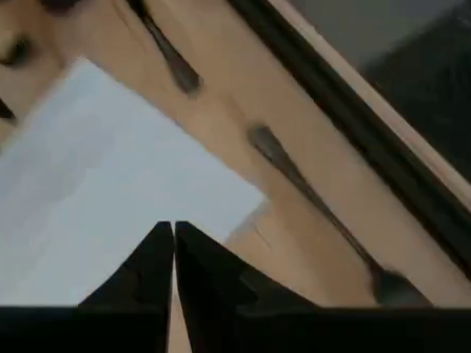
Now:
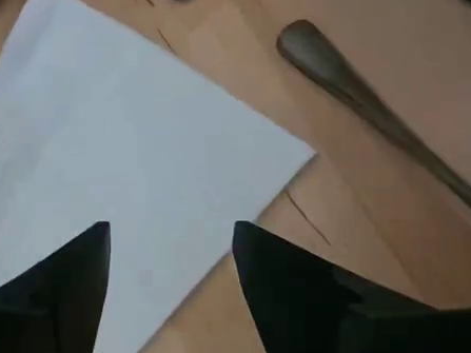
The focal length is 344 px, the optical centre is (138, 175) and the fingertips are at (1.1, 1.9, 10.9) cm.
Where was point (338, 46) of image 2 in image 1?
[281, 142]
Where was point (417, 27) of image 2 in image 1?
[320, 141]
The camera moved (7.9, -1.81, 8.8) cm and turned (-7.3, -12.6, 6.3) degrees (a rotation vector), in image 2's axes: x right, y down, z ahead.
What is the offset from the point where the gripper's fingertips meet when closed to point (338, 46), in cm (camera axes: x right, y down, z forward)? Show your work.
Same point in image 1: (281, 142)
Lens distortion: small
Corrected for the turn = (281, 142) rotated by (7.3, 12.6, -6.3) degrees = (378, 67)
Shift in x = 378 − 338 = 40 px
Pixels from centre = 378 − 138 = 240 px
Depth = (focal length × move right − pixels from centre × move ahead) / shift = (344 × 7.9 − 240 × 8.8) / 40 = (2717.6 − 2112) / 40 = 605.6 / 40 = 15.1 cm
Right of the camera ≈ 8.9 cm
Down from the camera ≈ -5.8 cm
From the fingertips = (right, down, depth) − fingertips = (8.9, -5.8, 15.1) − (1.1, 1.9, 10.9) = (7.8, -7.7, 4.2) cm
Would the fingertips close on that exact spot? no
